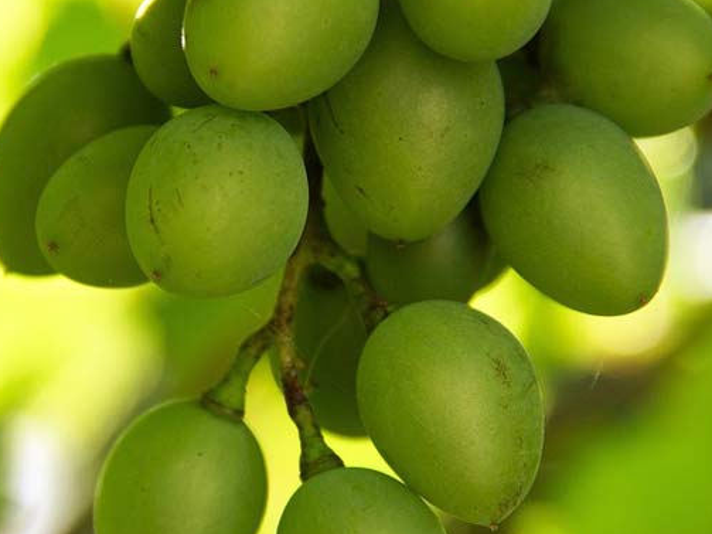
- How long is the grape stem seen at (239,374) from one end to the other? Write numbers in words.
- One centimetre
